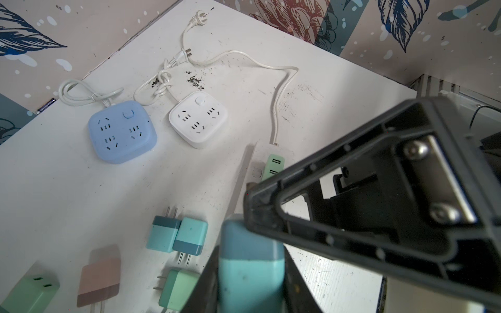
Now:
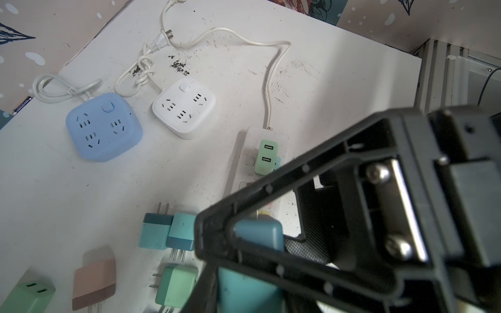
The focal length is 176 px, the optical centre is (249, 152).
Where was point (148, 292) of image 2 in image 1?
[150, 294]
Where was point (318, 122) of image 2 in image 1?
[321, 142]
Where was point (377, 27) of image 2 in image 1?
[376, 60]
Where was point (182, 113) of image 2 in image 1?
[196, 124]
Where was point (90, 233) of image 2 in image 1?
[99, 231]
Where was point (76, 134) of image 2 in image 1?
[96, 137]
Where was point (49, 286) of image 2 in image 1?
[54, 281]
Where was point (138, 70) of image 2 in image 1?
[157, 82]
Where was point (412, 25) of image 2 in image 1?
[408, 61]
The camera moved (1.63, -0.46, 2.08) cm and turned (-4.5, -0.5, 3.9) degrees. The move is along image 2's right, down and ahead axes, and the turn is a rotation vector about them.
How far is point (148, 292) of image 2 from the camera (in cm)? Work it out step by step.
Match in image 1: (150, 294)
Lens distortion: small, but non-square pixels can throw off triangulation
Depth ≈ 25.6 cm
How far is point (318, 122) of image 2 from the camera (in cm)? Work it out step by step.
Match in image 1: (321, 142)
Lens distortion: small
With the camera's turn undone = (321, 142) rotated by (4.5, 0.5, -3.9) degrees = (322, 123)
Parallax in x = 322 - 318 = 4 px, too small to triangulate
Depth ≈ 35.2 cm
